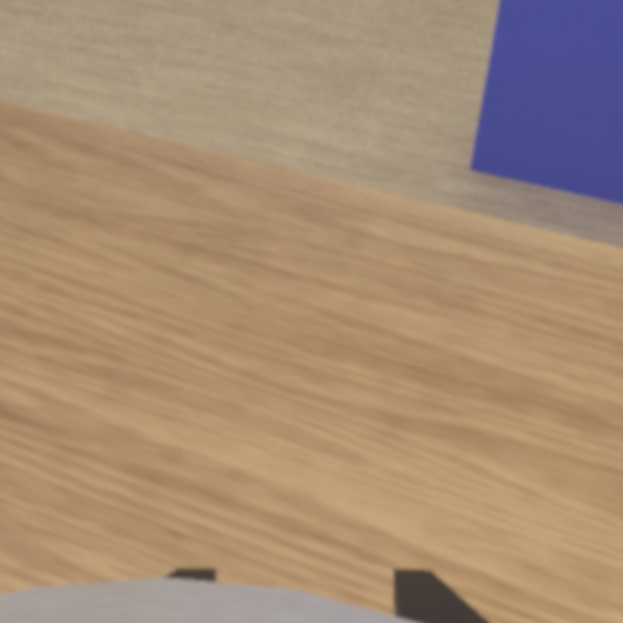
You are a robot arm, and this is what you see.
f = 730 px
(1) What's the camera's distance to point column 598, row 326 in centimetres? Roughly is fine. Spell it out.
Solution: Forty-one centimetres.
(2) Please report the distance between the lens and point column 1, row 326. I need it in centimetres. Roughly is fine. Spell it out.
Solution: Forty-one centimetres.
(3) Tell which is farther away: point column 413, row 265 or point column 485, row 434.
Solution: Point column 413, row 265.
